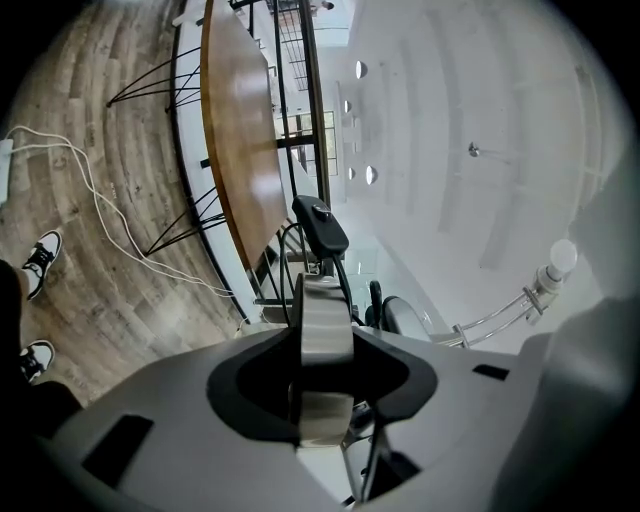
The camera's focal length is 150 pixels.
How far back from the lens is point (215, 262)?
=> 43.5 inches from the camera.
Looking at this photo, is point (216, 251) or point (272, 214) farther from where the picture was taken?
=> Point (216, 251) is farther.
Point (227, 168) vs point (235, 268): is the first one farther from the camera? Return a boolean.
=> False
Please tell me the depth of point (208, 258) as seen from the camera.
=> It's roughly 41.7 inches from the lens.
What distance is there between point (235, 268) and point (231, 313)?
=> Around 17.3 inches.
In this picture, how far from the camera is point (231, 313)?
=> 50.3 inches or so.
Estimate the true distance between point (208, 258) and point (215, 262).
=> Somewhere around 2.6 inches.
